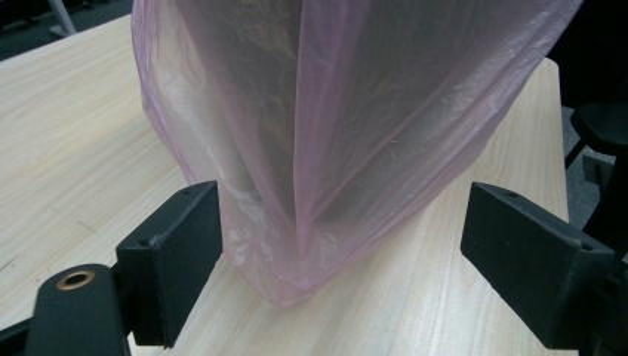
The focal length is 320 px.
Q: I'd like to know which is nearer the camera: pixel x=83, y=28 or pixel x=576, y=88. Format: JSON
A: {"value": "pixel x=576, y=88"}
Q: Which is closer: pixel x=576, y=257, pixel x=24, y=98? Format: JSON
A: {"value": "pixel x=576, y=257"}
Q: Is pixel x=46, y=122 nearer the camera than pixel x=193, y=226, or is it the reverse? Format: JSON
A: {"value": "pixel x=193, y=226"}
Q: Say the depth of pixel x=196, y=273. In inches, please. Format: JSON
A: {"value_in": 3.4}
Q: How far off is pixel x=576, y=88 from pixel x=24, y=98 (inches)? Format: JSON
A: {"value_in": 59.4}
Q: Find the real distance, not the image one, between pixel x=576, y=257 and pixel x=196, y=273. In inches, please. Format: JSON
A: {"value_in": 3.5}
